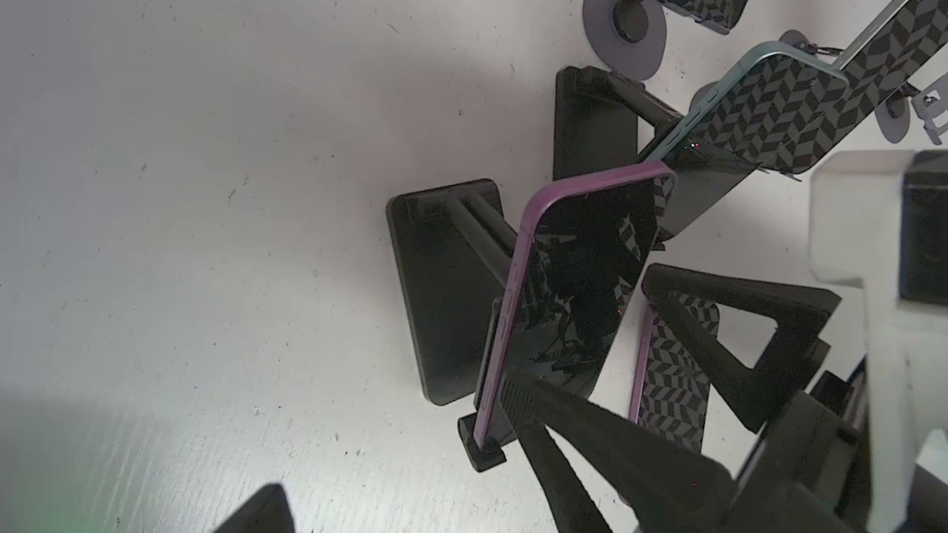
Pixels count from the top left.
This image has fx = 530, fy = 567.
Operator: With a reach of 20 inches from the fingertips, would the gripper be able to touch the teal-edged phone located at (766,113) without moving the arm?
Robot: Yes
Operator: Would the black phone stand located at (441,295) be close enough for the gripper fingertips to reach if they can move at most 6 inches in a straight line?
Robot: No
